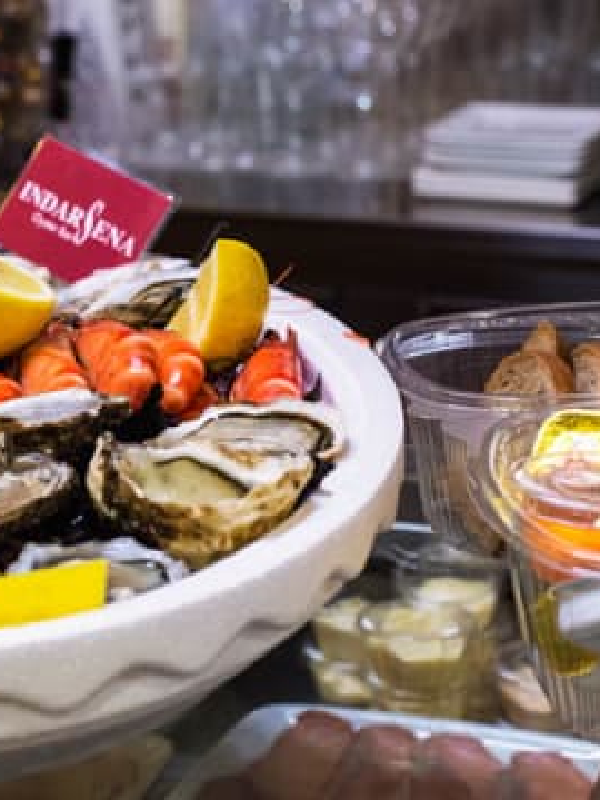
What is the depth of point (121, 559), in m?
0.88
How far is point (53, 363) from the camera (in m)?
1.12
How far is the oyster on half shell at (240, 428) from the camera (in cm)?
99.1
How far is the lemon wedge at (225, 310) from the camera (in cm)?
112.9
